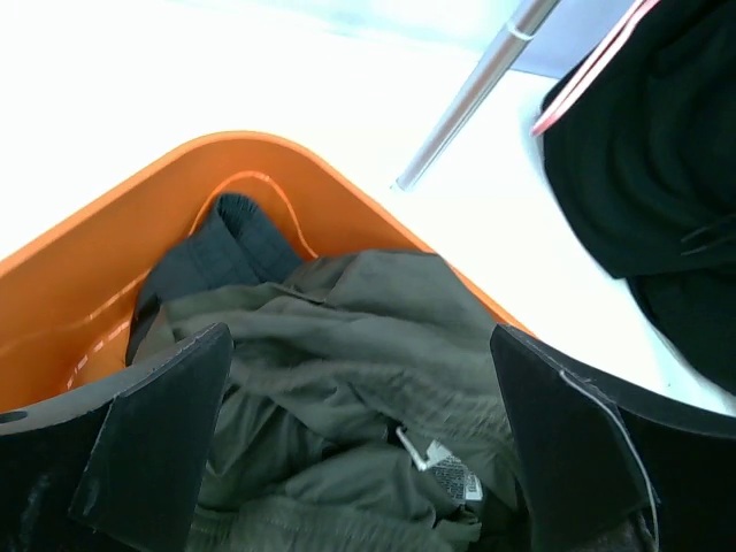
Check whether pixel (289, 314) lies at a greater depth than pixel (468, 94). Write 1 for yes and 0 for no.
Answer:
0
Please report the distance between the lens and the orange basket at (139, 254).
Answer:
Roughly 342 mm from the viewpoint.
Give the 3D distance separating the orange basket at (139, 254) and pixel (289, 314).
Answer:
The distance is about 136 mm.
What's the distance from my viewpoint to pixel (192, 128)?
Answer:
Estimated at 510 mm.
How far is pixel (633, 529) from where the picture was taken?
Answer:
Maybe 75 mm.
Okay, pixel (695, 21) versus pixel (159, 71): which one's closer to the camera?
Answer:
Closer: pixel (695, 21)
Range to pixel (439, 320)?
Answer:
Roughly 310 mm.
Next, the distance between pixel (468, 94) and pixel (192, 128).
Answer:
I get 316 mm.
